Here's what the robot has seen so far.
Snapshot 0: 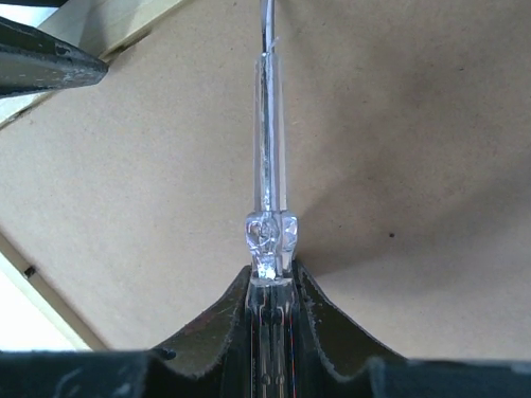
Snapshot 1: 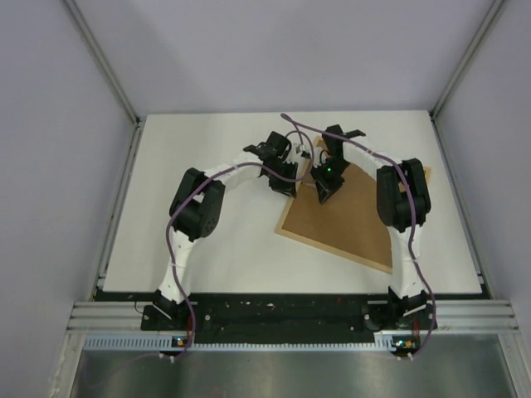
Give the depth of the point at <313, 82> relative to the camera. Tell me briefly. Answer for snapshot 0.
Estimated at 11.0 centimetres.
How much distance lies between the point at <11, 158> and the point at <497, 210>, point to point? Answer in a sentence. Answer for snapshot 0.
I'd say 18.6 centimetres.
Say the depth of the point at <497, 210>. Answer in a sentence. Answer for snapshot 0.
That's 11.0 centimetres.
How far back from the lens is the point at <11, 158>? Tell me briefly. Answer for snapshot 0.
18.0 centimetres from the camera.
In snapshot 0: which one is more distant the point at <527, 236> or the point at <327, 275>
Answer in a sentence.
The point at <327, 275> is more distant.
